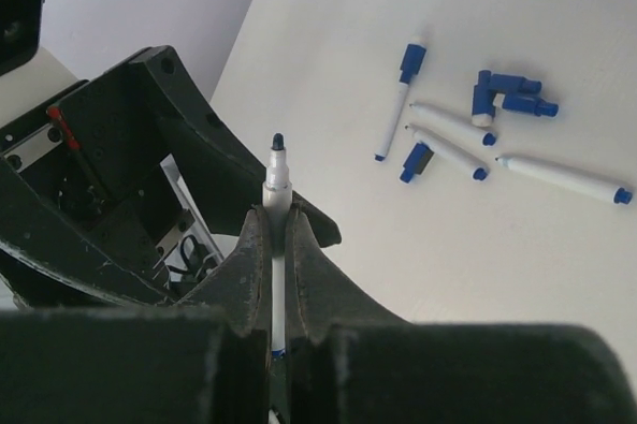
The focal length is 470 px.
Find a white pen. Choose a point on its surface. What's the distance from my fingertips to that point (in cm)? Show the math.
Where the fingertips would meet: pixel (280, 219), depth ≈ 14.9 cm
White pen: pixel (580, 181), depth ≈ 27.9 cm
Forward = object depth - fingertip depth = 27.9 - 14.9 = 13.0 cm
Right of the fingertips ≈ 18.1 cm
Down from the fingertips ≈ -0.8 cm
Straight-line distance = √(forward² + right² + down²) = √(13.0² + 18.1² + (-0.8)²) = 22.3 cm
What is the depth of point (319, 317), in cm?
7.0
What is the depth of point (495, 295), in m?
0.31
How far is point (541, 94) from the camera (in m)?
0.31
